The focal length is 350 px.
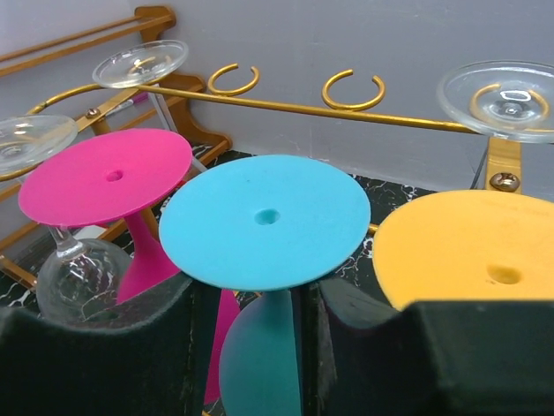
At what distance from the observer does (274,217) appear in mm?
114

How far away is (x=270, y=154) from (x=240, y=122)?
0.320ft

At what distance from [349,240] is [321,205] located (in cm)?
1.7

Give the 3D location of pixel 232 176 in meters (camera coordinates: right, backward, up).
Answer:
(-0.016, -0.128, 0.012)

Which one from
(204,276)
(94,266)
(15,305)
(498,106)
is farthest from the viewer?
(15,305)

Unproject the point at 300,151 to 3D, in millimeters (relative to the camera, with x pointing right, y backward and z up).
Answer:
(50, -754, 122)

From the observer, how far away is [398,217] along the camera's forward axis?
0.11 m

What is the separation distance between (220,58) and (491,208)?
2.289 ft

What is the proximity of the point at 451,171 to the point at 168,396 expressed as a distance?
0.66m

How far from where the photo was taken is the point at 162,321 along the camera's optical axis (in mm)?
68

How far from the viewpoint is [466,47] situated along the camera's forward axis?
50.9 centimetres

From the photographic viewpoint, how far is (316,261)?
96 mm

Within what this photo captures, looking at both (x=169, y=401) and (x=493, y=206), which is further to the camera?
(x=493, y=206)

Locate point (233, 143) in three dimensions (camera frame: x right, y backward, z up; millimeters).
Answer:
(-104, -827, 153)

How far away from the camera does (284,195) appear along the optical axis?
117mm

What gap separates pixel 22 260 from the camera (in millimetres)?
589

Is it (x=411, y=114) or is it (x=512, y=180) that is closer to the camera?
(x=512, y=180)

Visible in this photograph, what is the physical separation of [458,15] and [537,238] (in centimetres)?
51.4

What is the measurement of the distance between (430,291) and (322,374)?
3.6 centimetres

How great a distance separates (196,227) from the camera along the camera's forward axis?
0.358 ft

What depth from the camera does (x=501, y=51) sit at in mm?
493

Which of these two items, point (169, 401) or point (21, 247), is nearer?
point (169, 401)

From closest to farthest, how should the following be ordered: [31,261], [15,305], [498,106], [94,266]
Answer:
[498,106]
[94,266]
[15,305]
[31,261]
